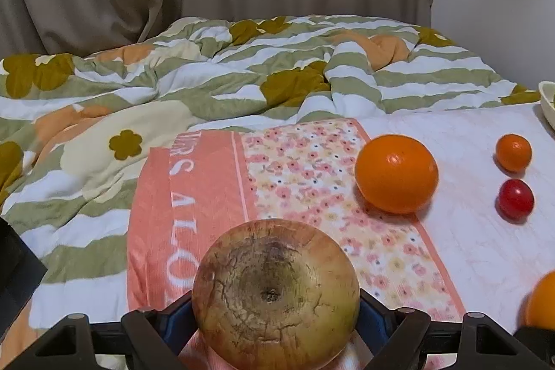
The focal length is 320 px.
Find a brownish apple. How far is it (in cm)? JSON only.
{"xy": [276, 292], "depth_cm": 11.3}
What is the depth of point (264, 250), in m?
0.119
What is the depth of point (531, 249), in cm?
18.5
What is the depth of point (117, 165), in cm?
53.6
